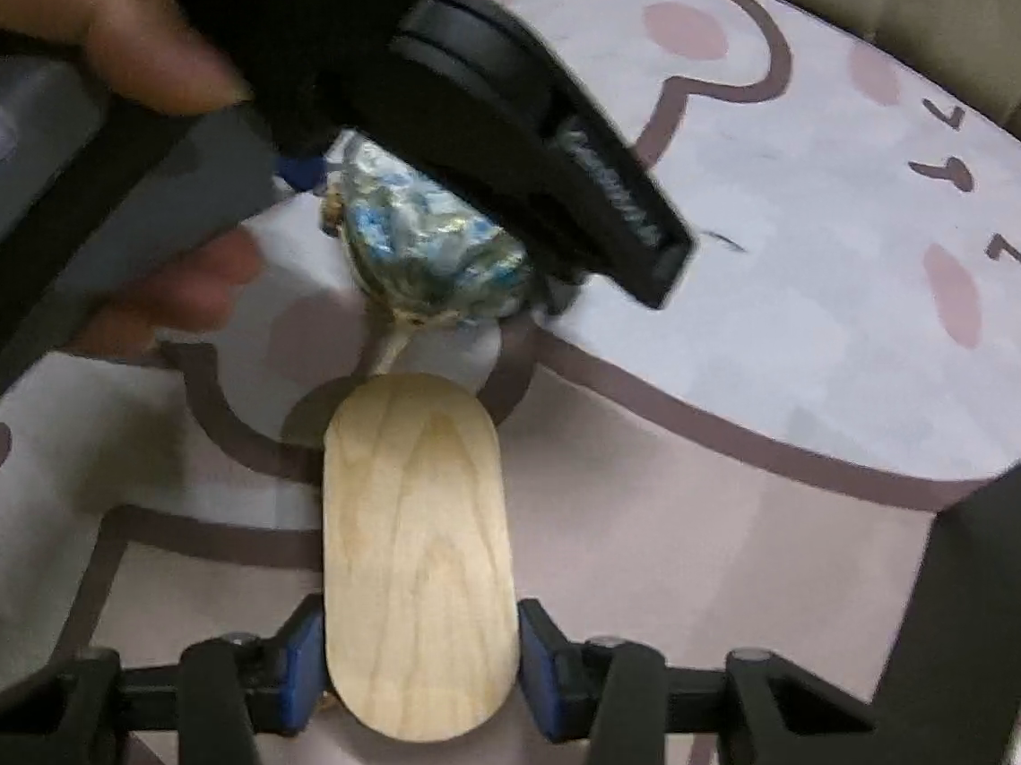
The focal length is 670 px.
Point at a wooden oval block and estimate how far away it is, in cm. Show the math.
Pixel: (420, 609)
Edges: (325, 564), (510, 550)
Span in the image = √((510 - 325)² + (564 - 550)²) = 186 px
True span ≈ 3.9 cm
Distance from the camera = focal length · true span / span in the image = 670 · 3.9 / 186 = 14.0 cm
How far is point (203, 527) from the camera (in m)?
0.189
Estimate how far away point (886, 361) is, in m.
0.191
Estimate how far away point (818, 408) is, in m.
0.187
